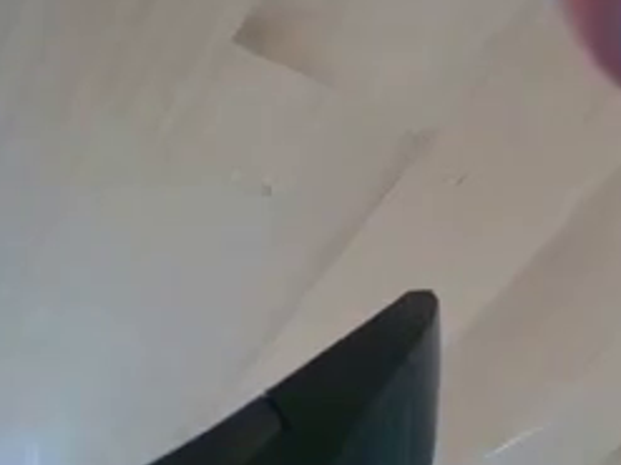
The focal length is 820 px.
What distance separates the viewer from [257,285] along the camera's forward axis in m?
0.207

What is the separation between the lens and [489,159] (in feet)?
0.603

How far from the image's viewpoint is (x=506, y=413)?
0.257 metres

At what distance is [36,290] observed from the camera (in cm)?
20.2

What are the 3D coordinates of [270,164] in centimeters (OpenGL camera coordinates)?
(-0.8, 1.5, -18.1)

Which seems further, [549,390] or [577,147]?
[549,390]

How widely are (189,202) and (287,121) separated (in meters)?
0.030

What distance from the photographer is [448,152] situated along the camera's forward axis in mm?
182

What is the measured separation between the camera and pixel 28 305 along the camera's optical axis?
206 millimetres

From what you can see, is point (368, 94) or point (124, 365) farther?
point (124, 365)

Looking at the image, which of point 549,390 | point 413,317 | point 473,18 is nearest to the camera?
point 413,317

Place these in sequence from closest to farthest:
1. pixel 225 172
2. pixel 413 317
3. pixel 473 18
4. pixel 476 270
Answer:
pixel 413 317 < pixel 473 18 < pixel 225 172 < pixel 476 270

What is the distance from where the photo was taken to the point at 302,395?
0.254 ft

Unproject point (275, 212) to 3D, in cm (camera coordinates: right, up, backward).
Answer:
(-0.7, 0.5, -19.1)

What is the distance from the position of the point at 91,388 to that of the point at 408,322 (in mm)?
151

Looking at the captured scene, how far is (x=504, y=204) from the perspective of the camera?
194 millimetres

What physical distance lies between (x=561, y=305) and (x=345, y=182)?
0.079 m

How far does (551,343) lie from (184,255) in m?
0.108

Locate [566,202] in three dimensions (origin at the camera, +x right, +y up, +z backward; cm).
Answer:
(6.3, 0.7, -19.5)

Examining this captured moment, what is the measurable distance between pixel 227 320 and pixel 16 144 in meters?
0.067

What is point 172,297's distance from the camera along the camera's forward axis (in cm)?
20.8

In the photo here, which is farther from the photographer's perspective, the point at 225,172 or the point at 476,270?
the point at 476,270

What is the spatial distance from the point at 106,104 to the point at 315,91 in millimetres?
40
